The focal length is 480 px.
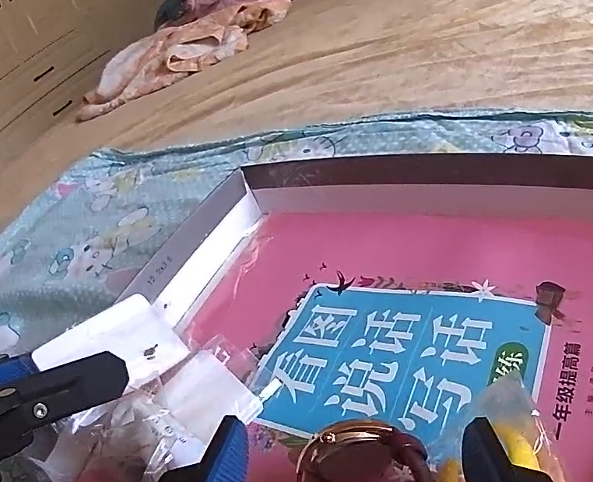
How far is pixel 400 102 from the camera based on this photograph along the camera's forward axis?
0.41 m

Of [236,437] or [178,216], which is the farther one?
[178,216]

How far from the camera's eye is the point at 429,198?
0.26 meters

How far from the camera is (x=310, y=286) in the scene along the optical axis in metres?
0.25

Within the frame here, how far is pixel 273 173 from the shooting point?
1.007ft

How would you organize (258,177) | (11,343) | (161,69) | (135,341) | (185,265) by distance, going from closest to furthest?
(135,341)
(185,265)
(258,177)
(11,343)
(161,69)

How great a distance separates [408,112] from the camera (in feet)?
1.24

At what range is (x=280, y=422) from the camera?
0.612 ft

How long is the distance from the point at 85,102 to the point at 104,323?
1168 mm

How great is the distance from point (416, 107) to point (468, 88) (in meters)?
0.05

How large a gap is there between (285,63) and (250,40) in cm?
35.6

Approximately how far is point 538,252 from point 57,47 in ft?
7.99

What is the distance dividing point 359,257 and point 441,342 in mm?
80

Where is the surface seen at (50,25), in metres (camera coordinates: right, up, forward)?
(-1.218, 1.086, 1.954)

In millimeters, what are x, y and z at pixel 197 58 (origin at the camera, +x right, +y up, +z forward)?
(-210, 379, 924)

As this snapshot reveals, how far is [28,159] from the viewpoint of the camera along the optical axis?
99.4 cm

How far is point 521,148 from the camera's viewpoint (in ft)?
0.93

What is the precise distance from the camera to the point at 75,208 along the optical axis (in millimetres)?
507

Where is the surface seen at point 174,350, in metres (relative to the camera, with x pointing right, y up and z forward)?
(-0.053, -0.045, 0.198)

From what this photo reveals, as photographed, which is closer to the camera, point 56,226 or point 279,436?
point 279,436

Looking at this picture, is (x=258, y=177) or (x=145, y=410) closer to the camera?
(x=145, y=410)

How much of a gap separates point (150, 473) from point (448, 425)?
0.11 meters

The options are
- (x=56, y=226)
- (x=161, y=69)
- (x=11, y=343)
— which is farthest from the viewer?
(x=161, y=69)
